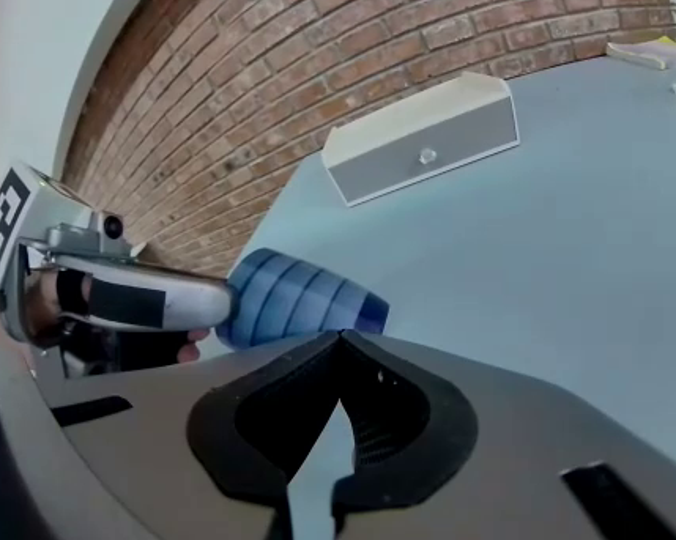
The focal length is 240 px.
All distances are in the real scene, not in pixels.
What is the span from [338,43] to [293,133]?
0.260 m

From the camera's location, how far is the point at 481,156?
0.239 m

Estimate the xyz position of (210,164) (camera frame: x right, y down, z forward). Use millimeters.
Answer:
(-440, -342, 695)

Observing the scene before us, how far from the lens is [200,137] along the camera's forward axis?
62.1 centimetres

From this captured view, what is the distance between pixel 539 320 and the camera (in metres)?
0.126

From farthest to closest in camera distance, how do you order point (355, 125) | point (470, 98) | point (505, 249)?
point (355, 125) > point (470, 98) > point (505, 249)

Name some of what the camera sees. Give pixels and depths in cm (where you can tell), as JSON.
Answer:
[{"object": "white box", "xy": [424, 153], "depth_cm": 24.3}, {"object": "cup", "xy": [293, 295]}]

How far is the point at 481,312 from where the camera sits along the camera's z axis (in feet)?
0.498

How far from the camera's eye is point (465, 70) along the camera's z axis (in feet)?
1.205

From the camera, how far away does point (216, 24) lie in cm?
35.3

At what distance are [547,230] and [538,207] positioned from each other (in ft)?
0.099

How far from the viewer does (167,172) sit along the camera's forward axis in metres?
0.756

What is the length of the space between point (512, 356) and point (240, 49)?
74.2 cm

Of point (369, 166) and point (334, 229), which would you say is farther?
point (334, 229)

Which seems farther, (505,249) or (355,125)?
(355,125)

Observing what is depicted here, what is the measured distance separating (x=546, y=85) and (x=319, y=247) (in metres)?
0.513

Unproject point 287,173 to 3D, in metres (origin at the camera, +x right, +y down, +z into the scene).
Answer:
(-0.156, -0.289, 0.674)

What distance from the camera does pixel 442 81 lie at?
0.399 m
